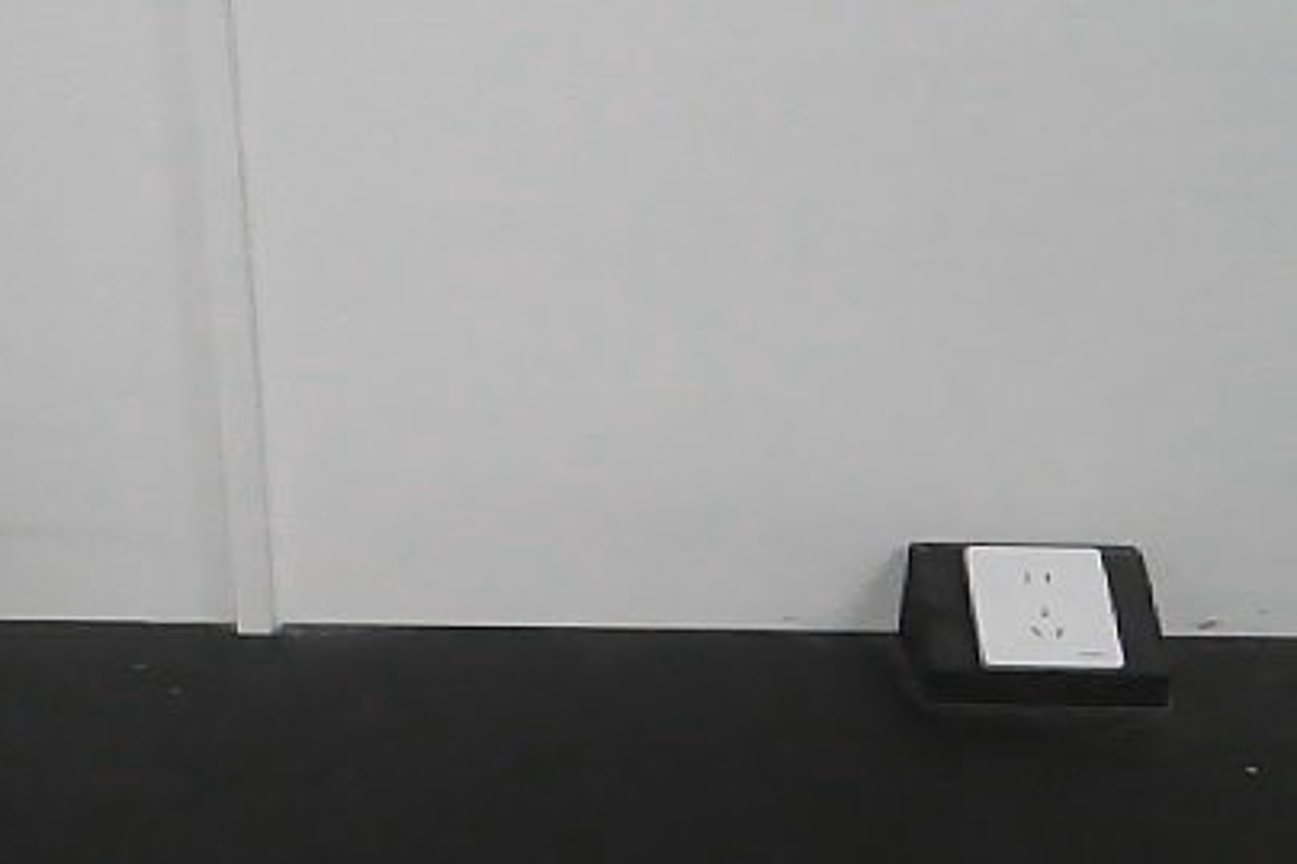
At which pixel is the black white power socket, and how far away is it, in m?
(987, 624), 0.987 m
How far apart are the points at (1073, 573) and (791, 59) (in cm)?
37.1
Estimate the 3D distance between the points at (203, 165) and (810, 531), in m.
0.447
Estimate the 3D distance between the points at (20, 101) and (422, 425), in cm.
31.0
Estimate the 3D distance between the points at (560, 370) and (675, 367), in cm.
7.3
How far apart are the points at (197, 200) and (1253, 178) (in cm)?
62.9
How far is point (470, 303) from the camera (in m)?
0.984
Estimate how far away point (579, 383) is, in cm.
99.8
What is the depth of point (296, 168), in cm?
94.6
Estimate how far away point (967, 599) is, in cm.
99.5
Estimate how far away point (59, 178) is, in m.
0.957
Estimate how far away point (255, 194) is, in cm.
94.9
